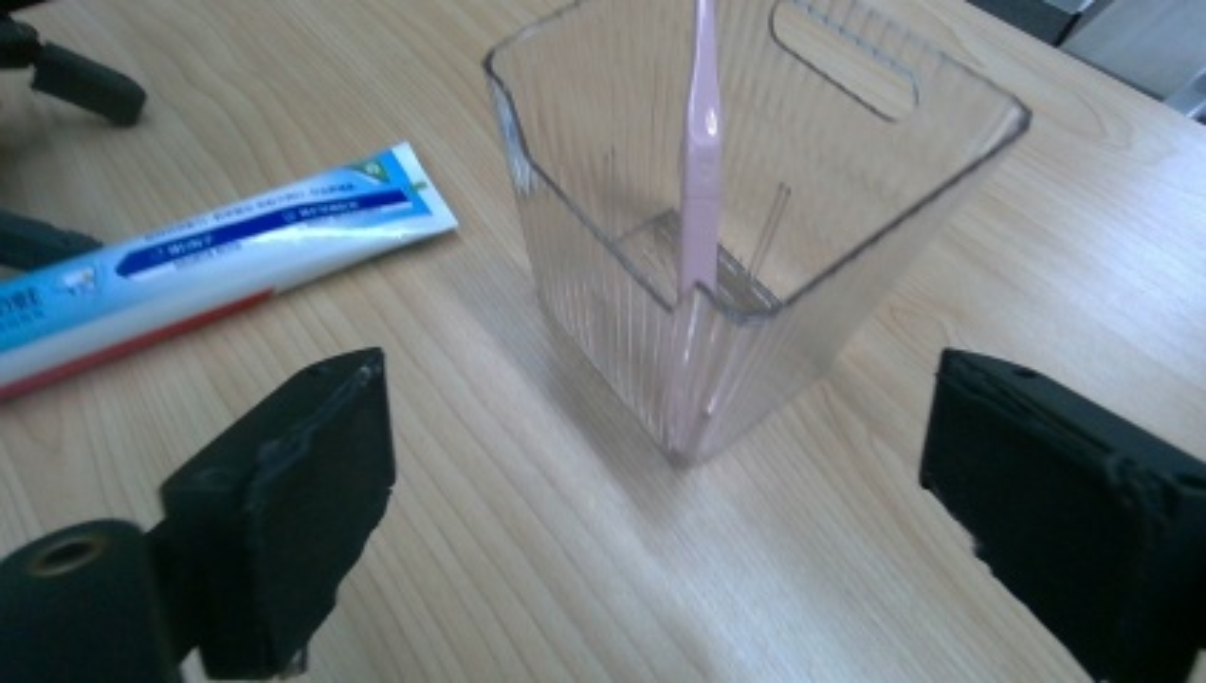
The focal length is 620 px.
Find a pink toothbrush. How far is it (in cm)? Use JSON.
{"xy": [698, 172], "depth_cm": 18.7}
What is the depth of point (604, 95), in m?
0.20
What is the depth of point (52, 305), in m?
0.22
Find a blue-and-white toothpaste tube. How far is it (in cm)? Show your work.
Location: (200, 271)
Endpoints: (195, 218), (228, 308)
Apparent size = √((228 - 195)² + (308 - 218)²) = 96 px
Physical size ≈ 3.8 cm
Depth = focal length × physical size / apparent size = 620 × 3.8 / 96 = 24.5 cm
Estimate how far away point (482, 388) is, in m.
0.23
